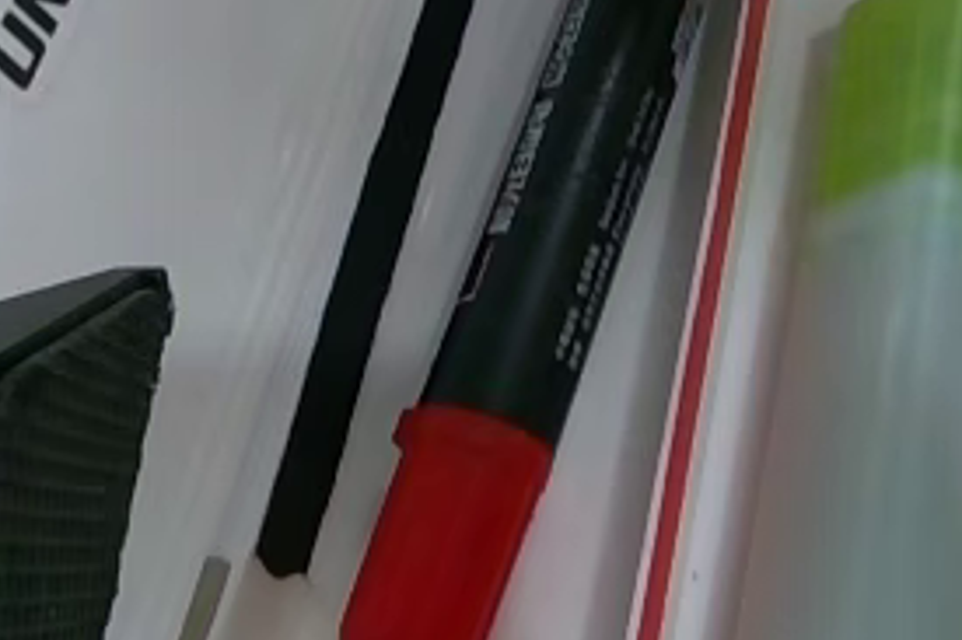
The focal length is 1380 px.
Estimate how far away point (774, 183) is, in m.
0.17
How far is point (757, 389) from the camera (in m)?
0.15
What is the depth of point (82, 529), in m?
0.08
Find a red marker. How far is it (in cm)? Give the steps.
Location: (477, 435)
Endpoints: (478, 252), (604, 294)
Apparent size = √((604 − 478)² + (294 − 252)²) = 133 px
Actual size ≈ 1.5 cm
Distance from the camera = focal length × actual size / apparent size = 1380 × 1.5 / 133 = 15.6 cm
